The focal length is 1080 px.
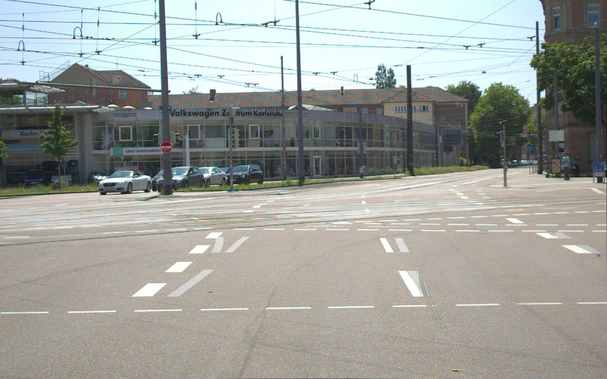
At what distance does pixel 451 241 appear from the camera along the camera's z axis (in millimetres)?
20967

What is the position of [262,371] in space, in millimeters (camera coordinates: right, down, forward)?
(-290, 1391, 8134)

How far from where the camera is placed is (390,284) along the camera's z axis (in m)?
14.2

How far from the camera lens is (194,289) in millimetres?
13650

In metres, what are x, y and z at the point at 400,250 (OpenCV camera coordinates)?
(1.75, 1.14, 19.13)

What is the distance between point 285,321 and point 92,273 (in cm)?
554

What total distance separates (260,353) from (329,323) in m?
1.86

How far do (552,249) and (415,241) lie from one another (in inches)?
112

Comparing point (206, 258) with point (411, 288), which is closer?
point (411, 288)

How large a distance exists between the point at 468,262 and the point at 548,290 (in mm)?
3655

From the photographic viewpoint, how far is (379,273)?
15454 mm

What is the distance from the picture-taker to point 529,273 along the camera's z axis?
15.6 metres

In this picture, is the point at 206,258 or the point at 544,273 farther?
the point at 206,258

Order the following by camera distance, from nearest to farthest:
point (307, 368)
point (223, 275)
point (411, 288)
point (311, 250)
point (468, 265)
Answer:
1. point (307, 368)
2. point (411, 288)
3. point (223, 275)
4. point (468, 265)
5. point (311, 250)

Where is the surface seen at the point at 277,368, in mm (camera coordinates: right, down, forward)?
(-186, 1393, 8293)

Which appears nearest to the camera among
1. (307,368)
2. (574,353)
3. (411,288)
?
(307,368)

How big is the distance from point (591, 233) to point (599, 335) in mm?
13131

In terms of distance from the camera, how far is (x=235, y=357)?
8.73m

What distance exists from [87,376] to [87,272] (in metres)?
7.83

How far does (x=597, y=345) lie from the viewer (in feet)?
31.0

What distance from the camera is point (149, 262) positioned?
17.3 meters

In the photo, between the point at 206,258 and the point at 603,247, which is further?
the point at 603,247

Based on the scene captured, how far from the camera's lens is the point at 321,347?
9.27 m
